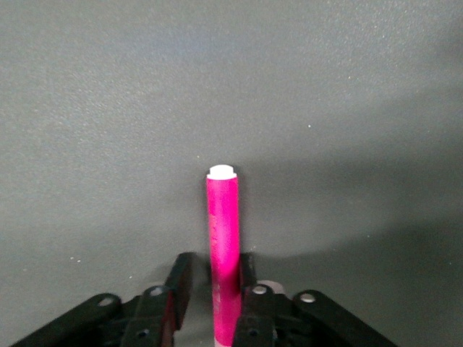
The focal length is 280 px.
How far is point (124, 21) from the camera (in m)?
0.142
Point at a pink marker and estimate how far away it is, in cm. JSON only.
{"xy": [222, 180], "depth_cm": 13.4}
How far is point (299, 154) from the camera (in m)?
0.152
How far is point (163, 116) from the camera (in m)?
0.149
